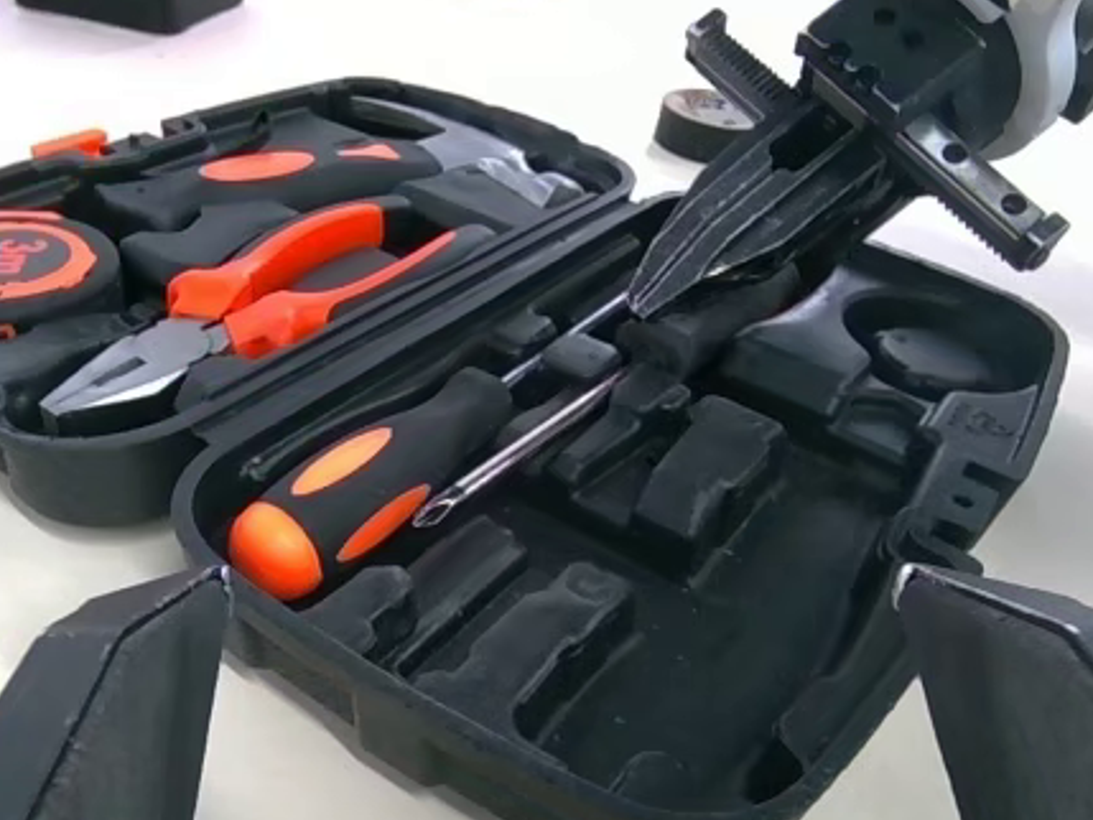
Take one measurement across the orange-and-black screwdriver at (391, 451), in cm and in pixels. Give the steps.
Actual size: about 2.1 cm
Endpoints: (369, 424), (427, 495)
Size in the image = sqrt((427 - 369)^2 + (495 - 424)^2) = 92 px
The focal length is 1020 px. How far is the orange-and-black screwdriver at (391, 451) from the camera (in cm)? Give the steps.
Depth = focal length * actual size / size in the image = 1020 * 2.1 / 92 = 23.3 cm
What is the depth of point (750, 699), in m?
0.200
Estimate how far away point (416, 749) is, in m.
0.172
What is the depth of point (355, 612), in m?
0.188
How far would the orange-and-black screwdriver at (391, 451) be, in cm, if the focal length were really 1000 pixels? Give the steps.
Depth = focal length * actual size / size in the image = 1000 * 2.1 / 92 = 22.8 cm
